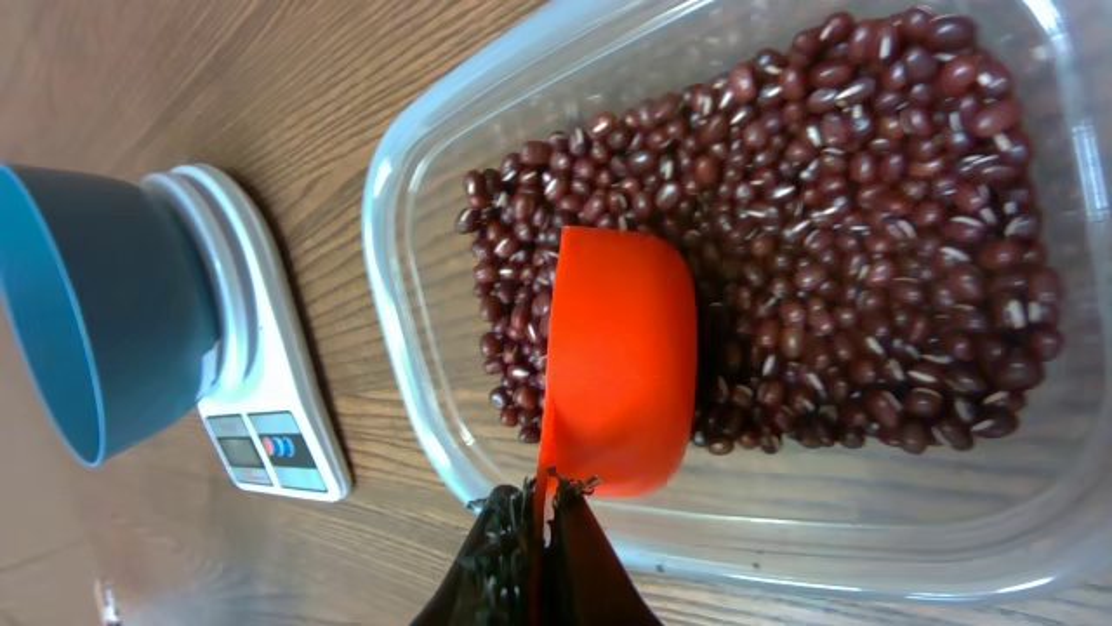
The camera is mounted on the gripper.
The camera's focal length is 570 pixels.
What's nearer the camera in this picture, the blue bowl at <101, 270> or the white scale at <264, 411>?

In the depth comparison of the blue bowl at <101, 270> and the white scale at <264, 411>, the closer one is the blue bowl.

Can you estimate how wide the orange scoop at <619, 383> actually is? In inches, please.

Measured across, the orange scoop at <619, 383> comes to 1.2 in.

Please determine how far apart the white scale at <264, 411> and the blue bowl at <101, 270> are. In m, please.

In the real scene, the white scale at <264, 411> and the blue bowl at <101, 270> are separated by 0.124 m, point to point.

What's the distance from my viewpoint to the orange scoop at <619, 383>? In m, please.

The estimated depth of the orange scoop at <619, 383> from the camera is 0.111 m.

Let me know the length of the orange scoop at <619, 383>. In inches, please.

The longest side of the orange scoop at <619, 383> is approximately 2.2 in.

